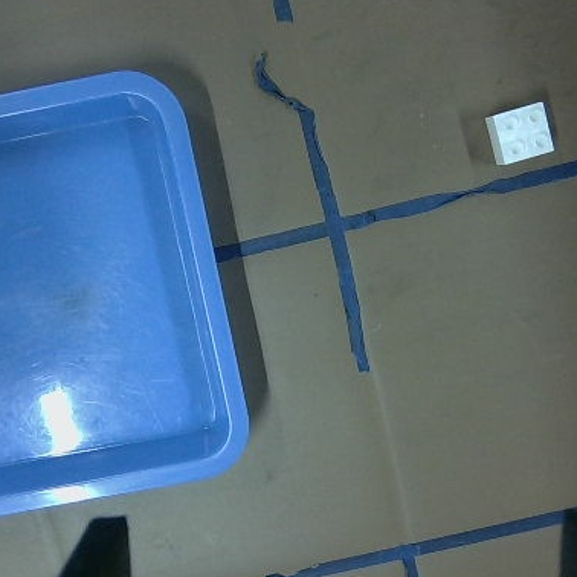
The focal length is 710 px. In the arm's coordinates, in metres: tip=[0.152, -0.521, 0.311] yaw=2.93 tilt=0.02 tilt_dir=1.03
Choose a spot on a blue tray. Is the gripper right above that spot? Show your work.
Blue tray: at (16, 348)
Going straight down, the gripper lands at: (311, 305)
Error right in the image ≈ -0.203 m
Error up in the image ≈ -0.027 m
Image right, in the arm's axes = (cos(yaw), sin(yaw)) = (cos(2.93), sin(2.93)) = (-0.978, 0.210)
Image up, in the arm's axes = (-sin(yaw), cos(yaw)) = (-0.210, -0.978)
Move = error right * image right + error up * image up = -0.203 * (-0.978, 0.210) + (-0.027) * (-0.210, -0.978) = (0.204, -0.016) m
Goal = tip + move = (0.152, -0.521) + (0.204, -0.016) = (0.356, -0.537) m
Length of the move = sqrt(0.204^2 + (-0.016)^2) = 0.205 m
Lined up (within 0.02 m)? 0.205 >= 0.02, so no
